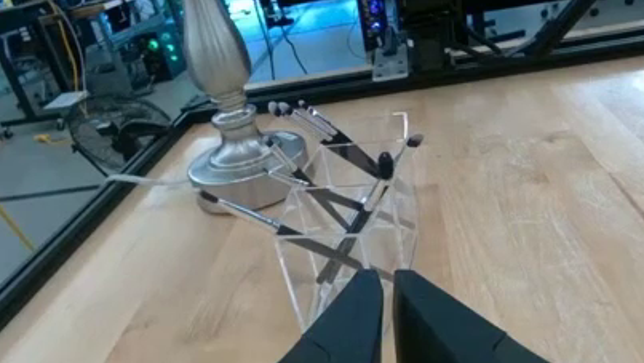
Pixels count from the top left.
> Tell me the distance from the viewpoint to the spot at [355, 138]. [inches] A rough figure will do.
~24 in
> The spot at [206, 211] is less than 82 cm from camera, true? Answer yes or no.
Yes
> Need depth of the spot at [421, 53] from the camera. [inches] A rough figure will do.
~29 in
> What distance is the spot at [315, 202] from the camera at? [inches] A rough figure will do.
~14 in
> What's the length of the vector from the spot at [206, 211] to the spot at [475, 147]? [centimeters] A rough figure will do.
~28 cm
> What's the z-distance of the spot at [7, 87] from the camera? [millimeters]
~4971 mm
